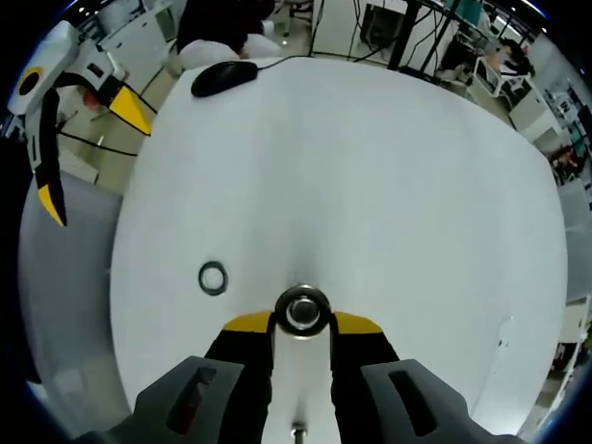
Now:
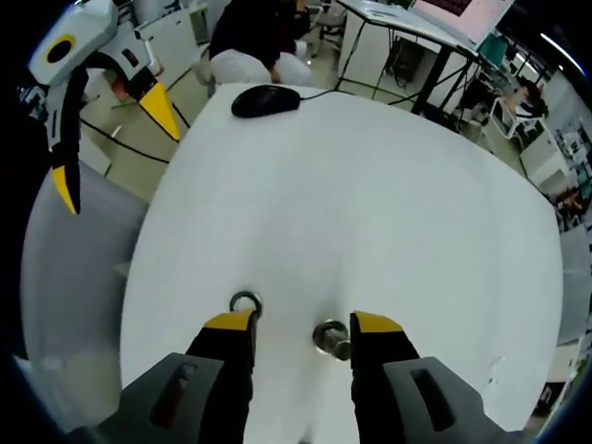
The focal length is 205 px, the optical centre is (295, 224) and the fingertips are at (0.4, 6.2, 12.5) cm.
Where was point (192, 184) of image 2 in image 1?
[159, 169]
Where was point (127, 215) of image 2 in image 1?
[104, 209]
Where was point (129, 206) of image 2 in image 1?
[105, 201]
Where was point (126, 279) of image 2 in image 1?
[110, 274]
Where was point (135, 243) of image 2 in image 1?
[114, 235]
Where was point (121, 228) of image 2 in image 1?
[99, 223]
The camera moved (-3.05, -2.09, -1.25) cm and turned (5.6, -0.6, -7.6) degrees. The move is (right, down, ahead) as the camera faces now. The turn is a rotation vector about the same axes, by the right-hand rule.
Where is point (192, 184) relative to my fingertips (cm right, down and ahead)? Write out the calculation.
In image 1: (159, 169)
Lens distortion: too large to triangulate
Estimated depth ≈ 24.2 cm
Right of the camera ≈ -13.7 cm
Down from the camera ≈ -5.3 cm
From the fingertips = (right, down, depth) - fingertips = (-13.7, -5.3, 24.2) - (0.4, 6.2, 12.5) = (-14.1, -11.5, 11.7) cm
If I closed now, would that point be between the fingertips? no
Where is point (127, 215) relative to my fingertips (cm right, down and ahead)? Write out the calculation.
In image 1: (104, 209)
Lens distortion: too large to triangulate
Estimated depth ≈ 21.0 cm
Right of the camera ≈ -23.0 cm
Down from the camera ≈ -1.3 cm
From the fingertips = (right, down, depth) - fingertips = (-23.0, -1.3, 21.0) - (0.4, 6.2, 12.5) = (-23.4, -7.5, 8.5) cm
If I closed now, would that point be between the fingertips? no
